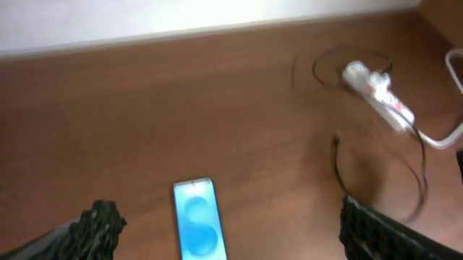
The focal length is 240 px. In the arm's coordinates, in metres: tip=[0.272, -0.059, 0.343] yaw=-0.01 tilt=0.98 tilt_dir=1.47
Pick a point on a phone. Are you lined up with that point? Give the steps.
Phone: at (198, 219)
Where the gripper would land if it went straight down: (201, 250)
Error right in the picture: about -0.009 m
Error up in the picture: about 0.050 m
Picture right, in the arm's axes = (cos(yaw), sin(yaw)) = (cos(-0.01), sin(-0.01)) = (1.000, -0.010)
Picture up, in the arm's axes = (-sin(yaw), cos(yaw)) = (0.010, 1.000)
Move = error right * picture right + error up * picture up = -0.009 * (1.000, -0.010) + 0.050 * (0.010, 1.000) = (-0.008, 0.050) m
Goal = tip + move = (0.272, -0.059) + (-0.008, 0.050) = (0.264, -0.009) m
Length of the move = sqrt((-0.008)^2 + 0.050^2) = 0.051 m
Lined up (within 0.02 m)? 0.051 >= 0.02, so no
